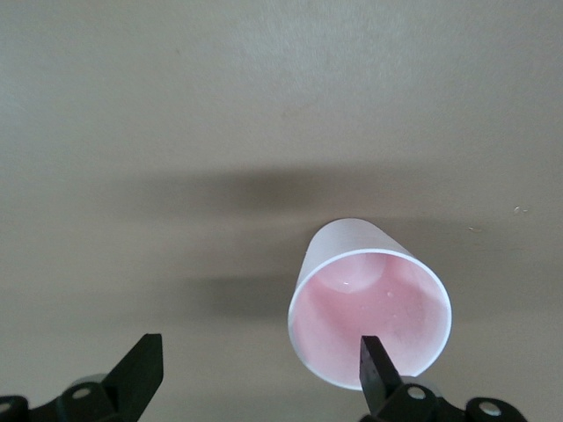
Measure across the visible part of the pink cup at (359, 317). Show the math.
Physical span ≈ 7.3 cm
Edge pixels: (316, 373), (409, 253)
Span in the image = √((409 − 316)² + (373 − 253)²) = 152 px
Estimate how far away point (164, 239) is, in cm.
23.9
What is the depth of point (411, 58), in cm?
19.9
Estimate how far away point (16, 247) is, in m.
0.246
